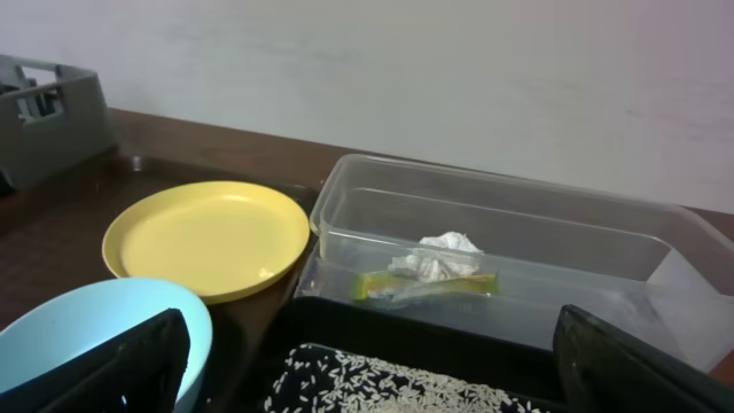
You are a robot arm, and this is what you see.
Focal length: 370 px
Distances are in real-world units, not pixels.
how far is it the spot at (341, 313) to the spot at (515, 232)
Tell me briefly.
Best guess: 20.2 cm.
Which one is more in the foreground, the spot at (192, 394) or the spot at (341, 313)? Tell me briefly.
Going with the spot at (192, 394).
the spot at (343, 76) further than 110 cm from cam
No.
